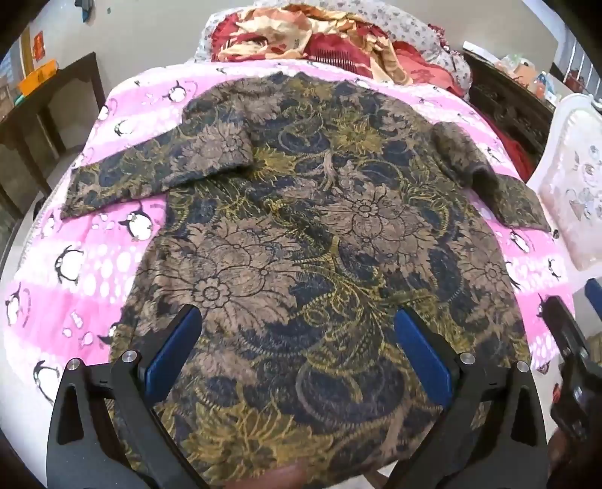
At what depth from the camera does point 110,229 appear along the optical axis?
8.39 inches

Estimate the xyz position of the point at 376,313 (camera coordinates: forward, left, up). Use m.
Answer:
(0.186, -0.067, -0.057)

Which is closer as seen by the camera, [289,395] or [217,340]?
[289,395]

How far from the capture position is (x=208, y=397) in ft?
0.47

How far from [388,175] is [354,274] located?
16.9cm

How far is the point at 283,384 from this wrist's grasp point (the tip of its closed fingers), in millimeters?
73

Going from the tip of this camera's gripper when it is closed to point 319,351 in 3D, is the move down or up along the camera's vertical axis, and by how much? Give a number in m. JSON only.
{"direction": "down", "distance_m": 0.047}

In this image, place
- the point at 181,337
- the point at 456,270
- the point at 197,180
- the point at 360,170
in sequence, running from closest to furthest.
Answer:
the point at 181,337, the point at 456,270, the point at 197,180, the point at 360,170

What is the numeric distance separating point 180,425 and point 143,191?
259mm

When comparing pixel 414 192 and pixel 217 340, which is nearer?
pixel 217 340

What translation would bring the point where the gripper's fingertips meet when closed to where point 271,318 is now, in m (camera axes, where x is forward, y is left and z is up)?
(0.054, 0.022, -0.024)

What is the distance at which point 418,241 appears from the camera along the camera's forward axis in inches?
9.17

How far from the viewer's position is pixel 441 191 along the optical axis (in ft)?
0.91

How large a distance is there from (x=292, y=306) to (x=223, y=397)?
97 millimetres

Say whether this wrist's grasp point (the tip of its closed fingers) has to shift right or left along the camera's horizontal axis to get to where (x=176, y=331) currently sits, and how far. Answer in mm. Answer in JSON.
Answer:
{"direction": "left", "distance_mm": 50}

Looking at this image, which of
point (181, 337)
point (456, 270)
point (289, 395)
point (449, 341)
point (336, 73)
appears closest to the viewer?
point (181, 337)

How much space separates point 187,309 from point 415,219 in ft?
0.82

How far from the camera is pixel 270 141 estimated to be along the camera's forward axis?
1.002 ft

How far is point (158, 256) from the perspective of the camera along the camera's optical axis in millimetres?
199

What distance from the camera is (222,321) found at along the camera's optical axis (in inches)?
7.08

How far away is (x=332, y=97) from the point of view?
0.34 metres

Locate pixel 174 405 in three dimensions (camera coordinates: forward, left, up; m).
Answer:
(0.133, 0.099, -0.126)

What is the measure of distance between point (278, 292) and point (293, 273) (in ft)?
0.07

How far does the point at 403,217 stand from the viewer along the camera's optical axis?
250 mm

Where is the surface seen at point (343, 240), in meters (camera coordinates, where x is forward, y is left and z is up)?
(0.218, -0.043, 0.006)

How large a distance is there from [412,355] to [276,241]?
16.8 cm

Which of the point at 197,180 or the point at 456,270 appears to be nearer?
the point at 456,270
